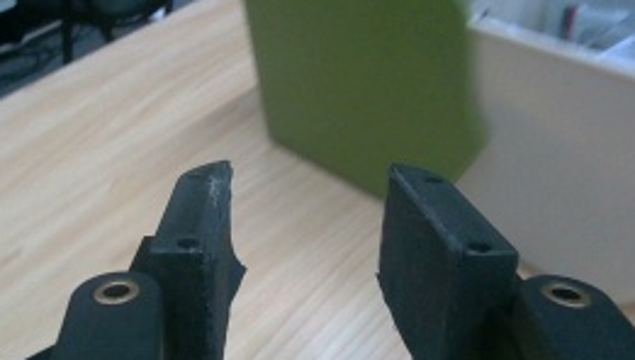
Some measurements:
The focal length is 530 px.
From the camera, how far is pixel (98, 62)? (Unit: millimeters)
About 464 millimeters.
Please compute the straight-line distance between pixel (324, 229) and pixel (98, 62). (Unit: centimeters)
About 30.1 centimeters.
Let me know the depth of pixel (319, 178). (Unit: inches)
About 12.5 inches.
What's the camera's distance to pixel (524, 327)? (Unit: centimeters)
About 7.2 centimeters.
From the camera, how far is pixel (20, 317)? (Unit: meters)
About 0.258 meters.
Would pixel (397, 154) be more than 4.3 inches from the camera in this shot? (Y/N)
Y.
